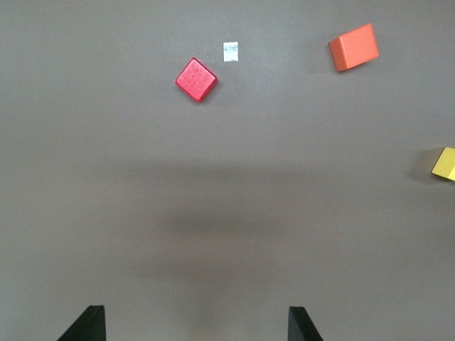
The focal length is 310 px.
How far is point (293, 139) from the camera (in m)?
0.551
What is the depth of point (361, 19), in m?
0.488
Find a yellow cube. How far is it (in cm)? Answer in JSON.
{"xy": [452, 166], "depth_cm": 51.3}
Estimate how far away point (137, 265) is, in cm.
64.2
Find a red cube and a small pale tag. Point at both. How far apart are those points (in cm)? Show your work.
Red cube: at (197, 80), depth ≈ 49.0 cm
Small pale tag: at (231, 52), depth ≈ 51.2 cm
Difference in the image plane ≈ 7.8 cm
Depth difference = 51.2 − 49.0 = 2.2 cm
Distance = √(difference in the image plane² + depth difference²) = √(7.8² + 2.2²) = 8.1 cm
